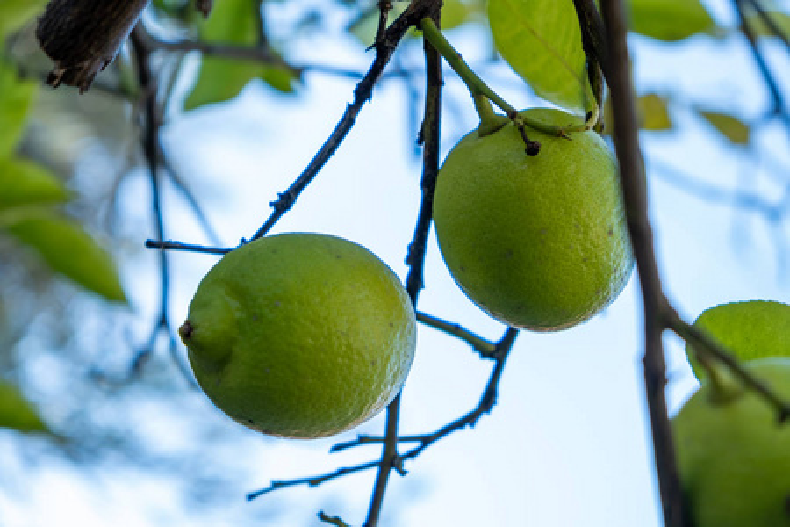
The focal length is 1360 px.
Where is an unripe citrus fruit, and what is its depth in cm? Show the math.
Location: (301, 334)
Edge pixels: (179, 331), (415, 336)
Apparent span = sqrt((415 - 179)**2 + (336 - 331)**2) = 236 px
Physical span ~ 6.5 cm
Depth = focal length * physical span / apparent span = 1360 * 6.5 / 236 = 37.5 cm
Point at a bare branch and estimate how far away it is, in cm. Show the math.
Location: (313, 478)
Edge pixels: (248, 494), (378, 464)
Apparent span = sqrt((378 - 248)**2 + (494 - 464)**2) = 133 px
Physical span ~ 4.5 cm
Depth = focal length * physical span / apparent span = 1360 * 4.5 / 133 = 46.0 cm
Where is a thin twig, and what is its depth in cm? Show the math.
Location: (157, 185)
Edge pixels: (136, 30), (188, 378)
Apparent span = sqrt((188 - 136)**2 + (378 - 30)**2) = 352 px
Physical span ~ 15.2 cm
Depth = focal length * physical span / apparent span = 1360 * 15.2 / 352 = 58.7 cm
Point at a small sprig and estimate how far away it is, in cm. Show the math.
Location: (488, 92)
Edge pixels: (420, 28), (564, 136)
Apparent span = sqrt((564 - 420)**2 + (136 - 28)**2) = 180 px
Physical span ~ 5.2 cm
Depth = focal length * physical span / apparent span = 1360 * 5.2 / 180 = 39.3 cm
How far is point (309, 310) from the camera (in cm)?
37.3
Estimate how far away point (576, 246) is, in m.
0.392
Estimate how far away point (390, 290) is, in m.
0.389
